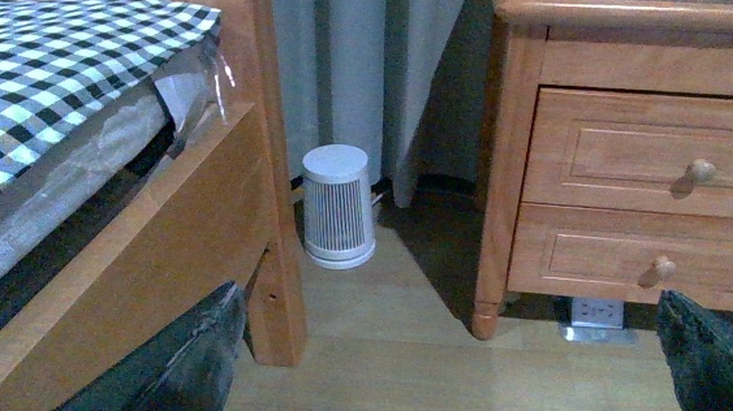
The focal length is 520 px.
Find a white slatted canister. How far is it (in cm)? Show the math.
Location: (336, 208)
Opposite edges: (334, 144), (342, 269)
Size in the image = sqrt((342 - 334)^2 + (269 - 144)^2) = 125 px
Physical size: about 22.1 cm
Depth = focal length * physical size / size in the image = 520 * 22.1 / 125 = 91.9 cm
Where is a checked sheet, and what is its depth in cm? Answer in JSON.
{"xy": [78, 59], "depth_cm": 32.1}
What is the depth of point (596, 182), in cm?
59.3
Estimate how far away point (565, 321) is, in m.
0.825
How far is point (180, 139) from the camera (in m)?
0.409
